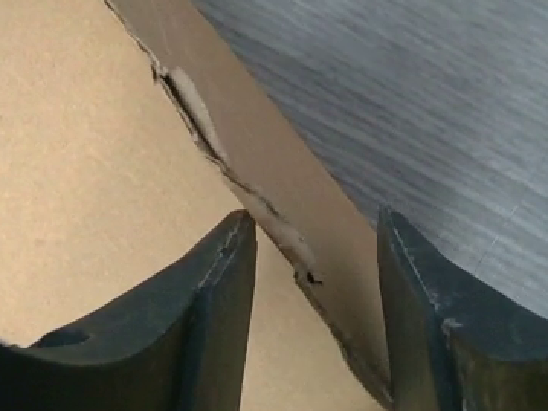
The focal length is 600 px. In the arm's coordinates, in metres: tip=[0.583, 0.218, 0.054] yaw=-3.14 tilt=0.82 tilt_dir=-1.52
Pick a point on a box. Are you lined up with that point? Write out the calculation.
Box: at (28, 170)
Going straight down, the gripper lands at: (311, 219)
Error right in the image ≈ -0.091 m
Error up in the image ≈ 0.009 m
Image right, in the arm's axes = (cos(yaw), sin(yaw)) = (cos(-3.14), sin(-3.14)) = (-1.000, -0.002)
Image up, in the arm's axes = (-sin(yaw), cos(yaw)) = (0.002, -1.000)
Move = error right * image right + error up * image up = -0.091 * (-1.000, -0.002) + 0.009 * (0.002, -1.000) = (0.091, -0.009) m
Target = tip + move = (0.583, 0.218) + (0.091, -0.009) = (0.674, 0.209) m
Length of the move = sqrt(0.091^2 + (-0.009)^2) = 0.091 m
Lined up (within 0.02 m)? 0.091 >= 0.02, so no
